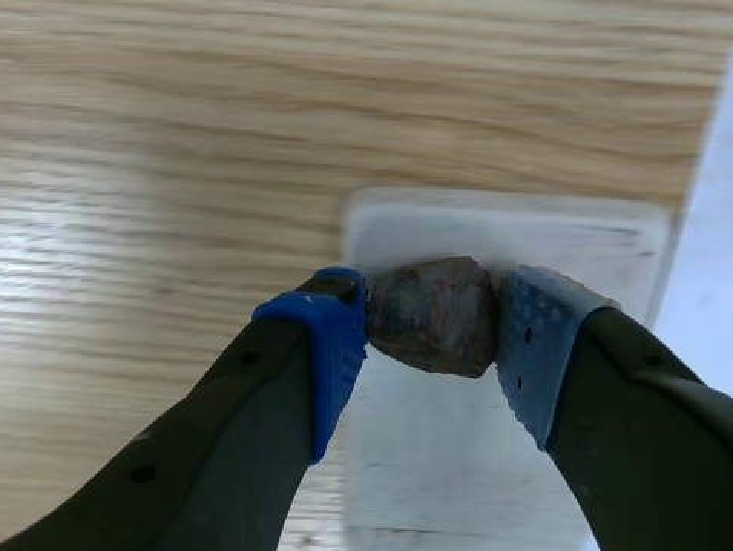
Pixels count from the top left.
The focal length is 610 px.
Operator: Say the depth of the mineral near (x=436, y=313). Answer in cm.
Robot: 13.1 centimetres
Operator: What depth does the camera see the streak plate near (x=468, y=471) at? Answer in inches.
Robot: 5.6 inches
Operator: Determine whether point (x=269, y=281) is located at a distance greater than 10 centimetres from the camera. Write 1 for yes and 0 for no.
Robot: 1
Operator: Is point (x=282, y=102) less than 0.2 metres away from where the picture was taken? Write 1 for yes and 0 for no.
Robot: 1
